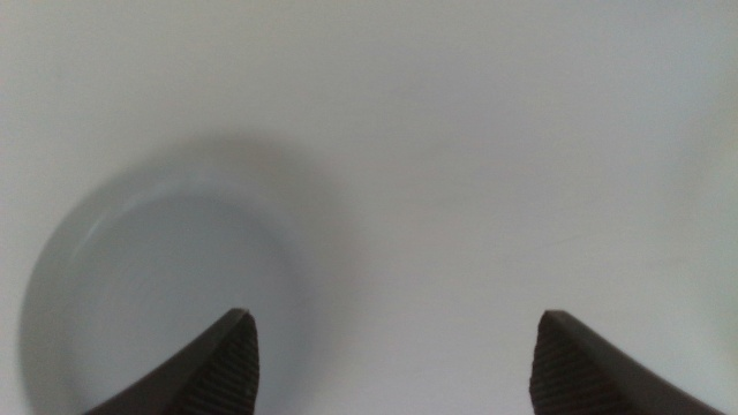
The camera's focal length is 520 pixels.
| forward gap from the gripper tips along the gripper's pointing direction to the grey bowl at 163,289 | 0.172m |
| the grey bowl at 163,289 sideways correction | 0.128m to the left |
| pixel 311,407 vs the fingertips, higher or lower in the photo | lower |
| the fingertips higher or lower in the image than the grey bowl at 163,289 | lower |
